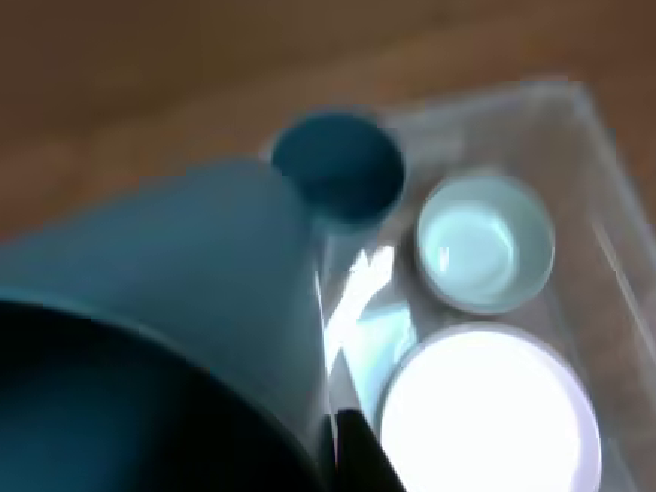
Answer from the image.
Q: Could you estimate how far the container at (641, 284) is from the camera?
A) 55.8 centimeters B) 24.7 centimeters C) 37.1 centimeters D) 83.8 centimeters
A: C) 37.1 centimeters
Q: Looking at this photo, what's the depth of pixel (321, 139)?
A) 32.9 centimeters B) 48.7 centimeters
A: A) 32.9 centimeters
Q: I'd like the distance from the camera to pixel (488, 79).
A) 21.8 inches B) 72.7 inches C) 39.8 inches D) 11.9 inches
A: A) 21.8 inches
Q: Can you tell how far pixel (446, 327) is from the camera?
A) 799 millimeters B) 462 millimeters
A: B) 462 millimeters
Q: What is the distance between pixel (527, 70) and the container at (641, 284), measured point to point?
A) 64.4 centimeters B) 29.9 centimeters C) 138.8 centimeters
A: B) 29.9 centimeters
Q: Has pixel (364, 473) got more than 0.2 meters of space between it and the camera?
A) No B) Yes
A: A) No
